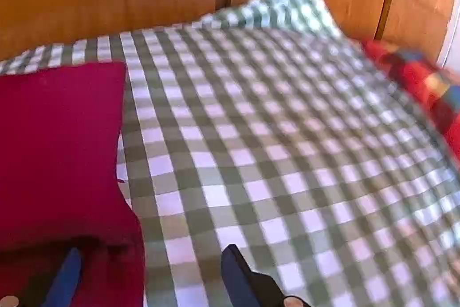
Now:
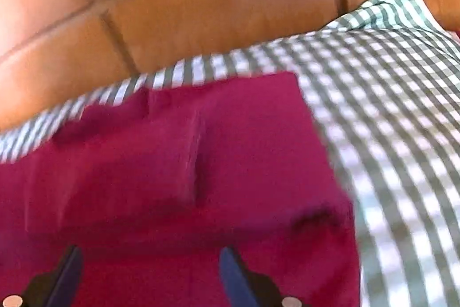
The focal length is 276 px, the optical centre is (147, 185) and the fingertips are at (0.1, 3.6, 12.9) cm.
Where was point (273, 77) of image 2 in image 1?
[95, 66]
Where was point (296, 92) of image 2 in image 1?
[119, 85]
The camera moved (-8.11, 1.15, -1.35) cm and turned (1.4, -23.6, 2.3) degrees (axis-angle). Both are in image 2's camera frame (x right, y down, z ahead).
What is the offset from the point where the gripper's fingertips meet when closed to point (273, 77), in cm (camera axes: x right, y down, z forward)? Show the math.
In image 1: (95, 66)
Lens distortion: too large to triangulate
Depth by eye ≈ 23.2 cm
Right of the camera ≈ 12.2 cm
Down from the camera ≈ -10.4 cm
From the fingertips = (right, down, depth) - fingertips = (12.2, -10.4, 23.2) - (0.1, 3.6, 12.9) = (12.1, -14.0, 10.3) cm
Between the fingers? no
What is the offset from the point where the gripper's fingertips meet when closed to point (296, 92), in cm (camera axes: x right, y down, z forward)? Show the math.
In image 1: (119, 85)
Lens distortion: too large to triangulate
Depth by eye ≈ 21.0 cm
Right of the camera ≈ 13.4 cm
Down from the camera ≈ -8.3 cm
From the fingertips = (right, down, depth) - fingertips = (13.4, -8.3, 21.0) - (0.1, 3.6, 12.9) = (13.3, -11.9, 8.1) cm
Between the fingers? no
